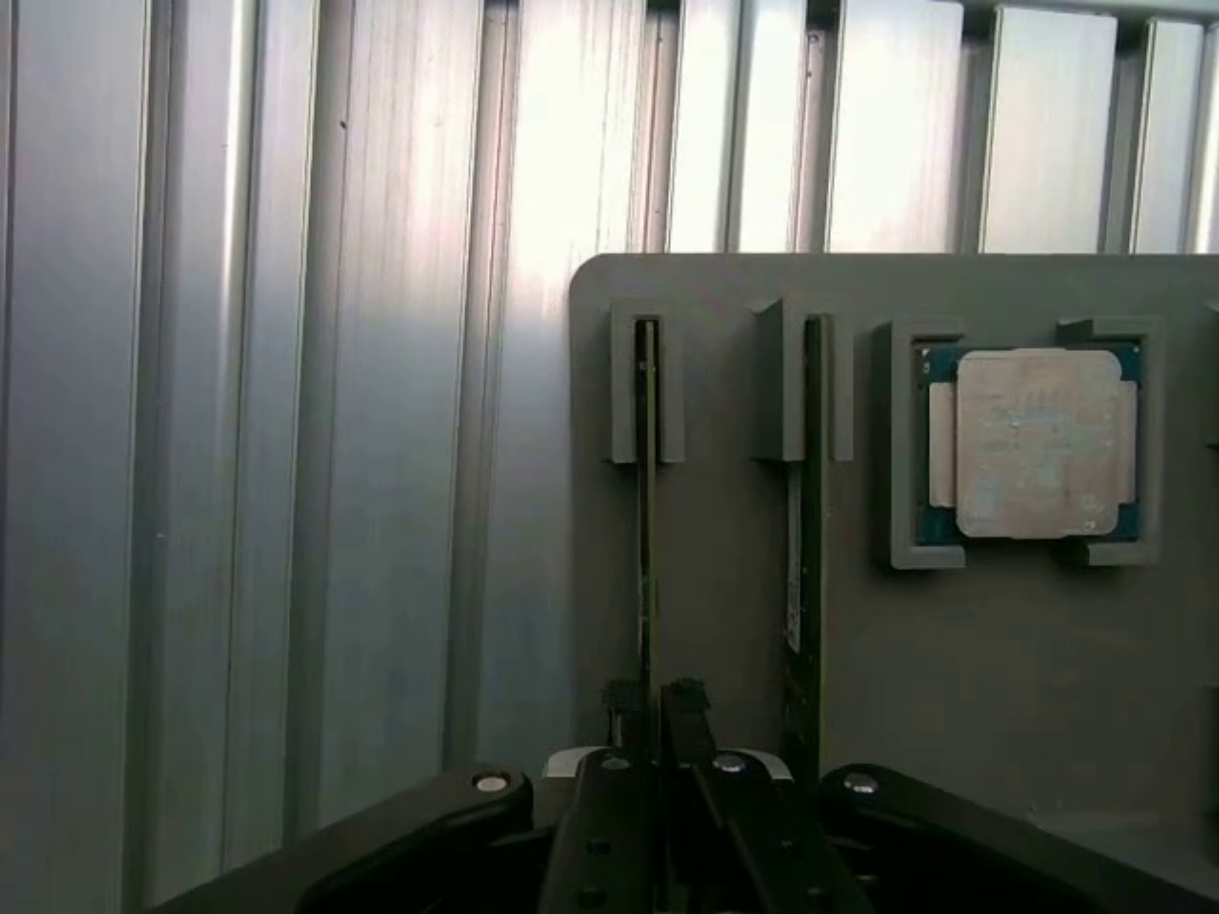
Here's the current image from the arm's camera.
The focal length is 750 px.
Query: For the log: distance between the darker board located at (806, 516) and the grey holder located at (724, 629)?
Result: Approximately 4 cm
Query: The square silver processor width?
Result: Approximately 4 cm
